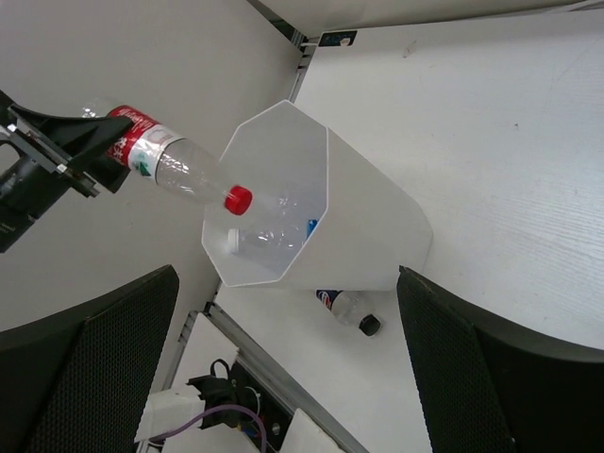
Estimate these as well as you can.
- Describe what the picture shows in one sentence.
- A black robot gripper holds a plastic bottle near an open white bin on a white table, with another bottle in the bin and one on the table.
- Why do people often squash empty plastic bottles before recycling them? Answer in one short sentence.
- Squashed bottles take up less space.
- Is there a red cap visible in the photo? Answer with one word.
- Yes
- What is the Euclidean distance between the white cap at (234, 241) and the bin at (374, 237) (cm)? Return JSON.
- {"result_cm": 17.8}
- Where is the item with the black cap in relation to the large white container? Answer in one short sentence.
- It is lying on the table next to the white container.
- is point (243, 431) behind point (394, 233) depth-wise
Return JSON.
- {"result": true}
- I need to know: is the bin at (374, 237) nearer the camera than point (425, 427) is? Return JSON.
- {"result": true}
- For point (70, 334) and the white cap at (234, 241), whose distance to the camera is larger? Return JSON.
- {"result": "white cap at (234, 241)"}
